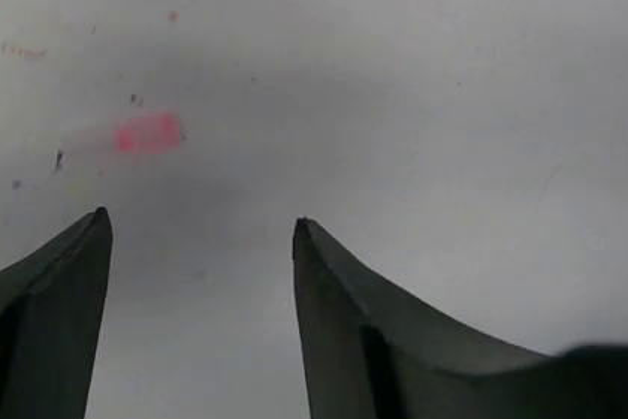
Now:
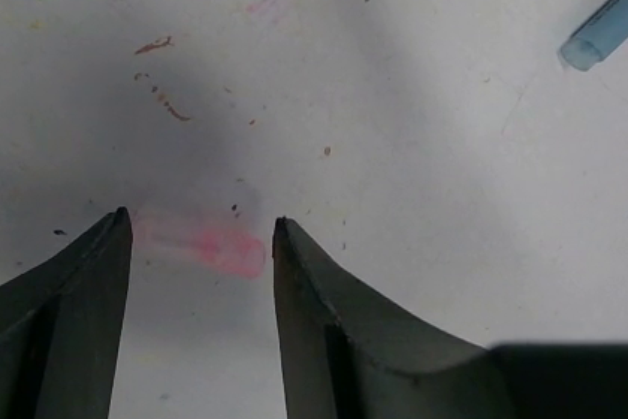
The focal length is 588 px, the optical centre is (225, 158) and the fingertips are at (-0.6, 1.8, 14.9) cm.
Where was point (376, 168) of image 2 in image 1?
[225, 6]
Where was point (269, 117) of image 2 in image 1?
[104, 18]
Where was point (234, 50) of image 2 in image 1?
out of view
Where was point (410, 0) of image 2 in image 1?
out of view
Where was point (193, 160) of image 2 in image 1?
[71, 80]
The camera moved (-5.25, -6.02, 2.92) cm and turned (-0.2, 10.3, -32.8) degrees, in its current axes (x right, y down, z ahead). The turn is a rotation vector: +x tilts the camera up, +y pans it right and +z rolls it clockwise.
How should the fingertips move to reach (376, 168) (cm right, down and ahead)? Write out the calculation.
Same point in image 1: (225, 6)
Lens distortion: small
With the camera's turn undone = (225, 6) rotated by (0.2, -10.3, 32.8) degrees = (208, -2)
Shift in y = -2 - 168 = -170 px
Pixels from centre = -2 - 158 = -160 px
Depth = (focal length * move down - pixels from centre * move ahead) / shift = (588 * (-6.02) - (-160) * 2.92) / (-170) = (-3539.76 - (-467.2)) / (-170) = -3072.56 / (-170) = 18.1 cm
Right of the camera = (x - centre x) * depth / focal length = (376 - 225) * 18.1 / 588 = 4.6 cm
Down from the camera = (y - centre y) * depth / focal length = (168 - 158) * 18.1 / 588 = 0.3 cm
Offset = (right, down, depth) - fingertips = (4.6, 0.3, 18.1) - (-0.6, 1.8, 14.9) = (5.2, -1.5, 3.2) cm
Between the fingers? no
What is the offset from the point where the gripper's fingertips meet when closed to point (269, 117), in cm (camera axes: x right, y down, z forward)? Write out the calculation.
Same point in image 1: (104, 18)
Lens distortion: small
With the camera's turn undone = (104, 18) rotated by (0.2, -10.3, 32.8) degrees = (97, -65)
Shift in y = -65 - 117 = -182 px
Pixels from centre = -65 - 158 = -223 px
Depth = (focal length * move down - pixels from centre * move ahead) / shift = (588 * (-6.02) - (-223) * 2.92) / (-182) = (-3539.76 - (-651.16)) / (-182) = -2888.6 / (-182) = 15.9 cm
Right of the camera = (x - centre x) * depth / focal length = (269 - 225) * 15.9 / 588 = 1.2 cm
Down from the camera = (y - centre y) * depth / focal length = (117 - 158) * 15.9 / 588 = -1.1 cm
Offset = (right, down, depth) - fingertips = (1.2, -1.1, 15.9) - (-0.6, 1.8, 14.9) = (1.8, -2.9, 1.0) cm
Between the fingers? no
